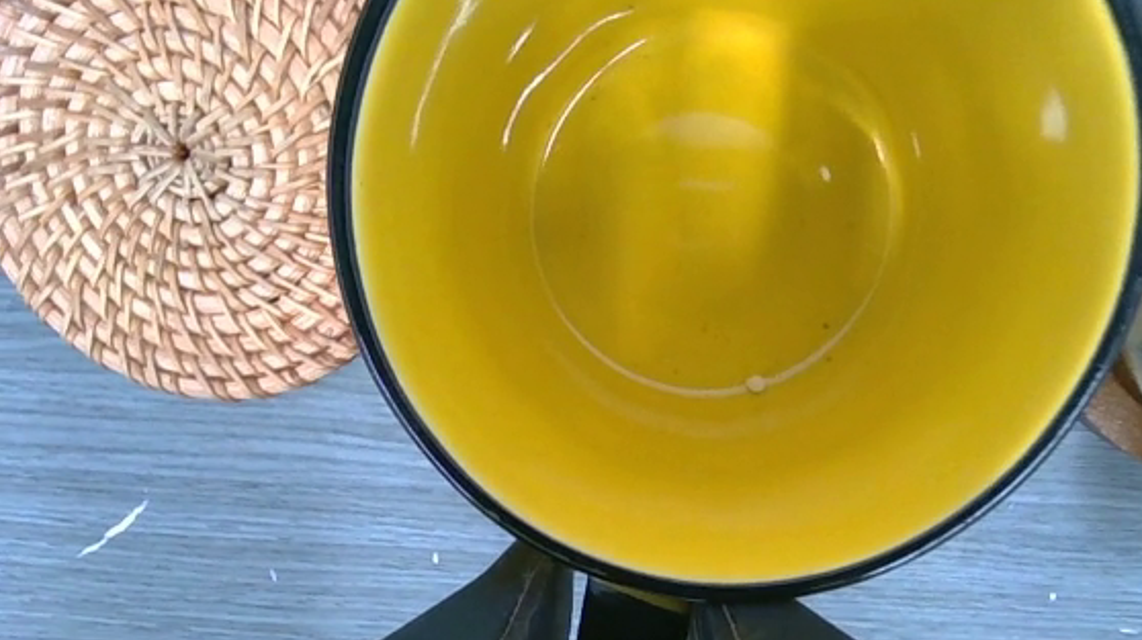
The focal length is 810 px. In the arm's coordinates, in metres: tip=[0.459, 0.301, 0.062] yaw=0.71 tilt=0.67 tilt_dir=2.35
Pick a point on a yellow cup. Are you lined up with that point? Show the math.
Yellow cup: pixel (743, 242)
Where the gripper would land if lowered straight down: (624, 532)
Offset right in the image ≈ 0.020 m
Offset up in the image ≈ 0.053 m
Image right, in the arm's axes = (cos(yaw), sin(yaw)) = (cos(0.71), sin(0.71)) = (0.758, 0.652)
Image up, in the arm's axes = (-sin(yaw), cos(yaw)) = (-0.652, 0.758)
Move = offset right × image right + offset up × image up = 0.020 × (0.758, 0.652) + 0.053 × (-0.652, 0.758) = (-0.019, 0.053) m
New position = tip + move = (0.459, 0.301) + (-0.019, 0.053) = (0.440, 0.354) m
Length of the move = √((-0.019)² + 0.053²) = 0.056 m
Lined up (within 0.02 m)? 0.056 ≥ 0.02, so no
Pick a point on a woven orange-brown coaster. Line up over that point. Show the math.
Woven orange-brown coaster: pixel (166, 68)
Where the gripper would land if lowered straight down: (624, 532)
Offset right in the image ≈ -0.098 m
Offset up in the image ≈ 0.090 m
Image right, in the arm's axes = (cos(yaw), sin(yaw)) = (cos(0.71), sin(0.71)) = (0.758, 0.652)
Image up, in the arm's axes = (-sin(yaw), cos(yaw)) = (-0.652, 0.758)
Move = offset right × image right + offset up × image up = -0.098 × (0.758, 0.652) + 0.090 × (-0.652, 0.758) = (-0.133, 0.004) m
New position = tip + move = (0.459, 0.301) + (-0.133, 0.004) = (0.326, 0.305) m
Length of the move = √((-0.133)² + 0.004²) = 0.133 m
Lined up already (within 0.02 m)? 0.133 ≥ 0.02, so no
